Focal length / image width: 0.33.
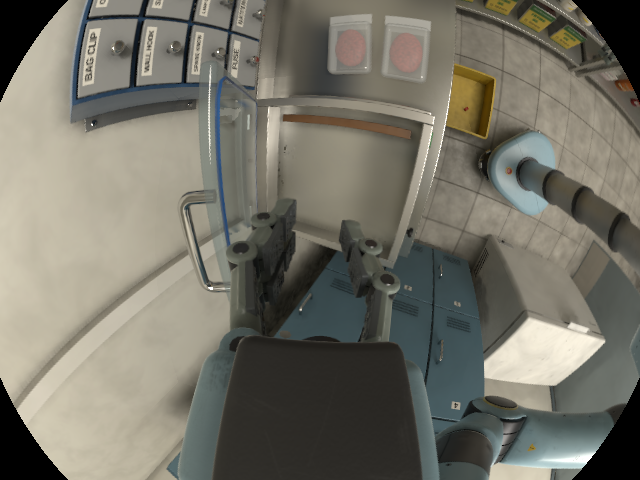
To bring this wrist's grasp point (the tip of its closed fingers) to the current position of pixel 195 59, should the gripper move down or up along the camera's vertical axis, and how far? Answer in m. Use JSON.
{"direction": "up", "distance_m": 0.259}

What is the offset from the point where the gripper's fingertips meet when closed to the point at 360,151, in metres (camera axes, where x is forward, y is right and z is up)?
(0.298, 0.094, 0.198)

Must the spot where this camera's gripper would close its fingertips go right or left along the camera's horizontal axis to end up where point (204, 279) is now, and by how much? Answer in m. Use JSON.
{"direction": "left", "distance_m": 0.137}

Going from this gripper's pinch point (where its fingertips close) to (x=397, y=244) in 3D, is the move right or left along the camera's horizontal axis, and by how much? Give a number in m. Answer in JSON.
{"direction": "right", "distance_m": 0.179}

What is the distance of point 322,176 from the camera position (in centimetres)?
51.5

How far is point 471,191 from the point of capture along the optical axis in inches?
44.95

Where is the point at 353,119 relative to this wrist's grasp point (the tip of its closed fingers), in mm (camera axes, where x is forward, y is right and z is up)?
(253, 74, 257)

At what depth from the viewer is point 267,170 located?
0.518m

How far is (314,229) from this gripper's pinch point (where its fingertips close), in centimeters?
43.5

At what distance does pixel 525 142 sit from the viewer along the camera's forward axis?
0.650m

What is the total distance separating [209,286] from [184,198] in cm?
11.6

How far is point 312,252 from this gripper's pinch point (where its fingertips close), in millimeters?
1323

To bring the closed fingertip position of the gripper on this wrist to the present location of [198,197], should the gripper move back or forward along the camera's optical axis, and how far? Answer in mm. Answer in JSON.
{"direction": "forward", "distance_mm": 24}

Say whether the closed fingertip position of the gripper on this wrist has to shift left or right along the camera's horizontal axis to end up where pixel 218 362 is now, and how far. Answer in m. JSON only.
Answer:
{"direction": "left", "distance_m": 0.026}

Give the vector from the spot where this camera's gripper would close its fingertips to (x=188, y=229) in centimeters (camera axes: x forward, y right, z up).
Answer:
(3.8, -13.2, 0.7)

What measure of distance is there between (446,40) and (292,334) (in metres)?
1.069

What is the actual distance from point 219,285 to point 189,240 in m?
0.073

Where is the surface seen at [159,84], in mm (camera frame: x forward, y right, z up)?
(172, -222, 215)

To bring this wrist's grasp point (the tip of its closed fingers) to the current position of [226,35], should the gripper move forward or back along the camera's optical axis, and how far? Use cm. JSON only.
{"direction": "forward", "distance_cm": 5.4}

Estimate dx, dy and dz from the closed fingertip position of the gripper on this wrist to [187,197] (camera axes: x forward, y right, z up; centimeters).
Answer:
(2.1, -12.3, 3.6)
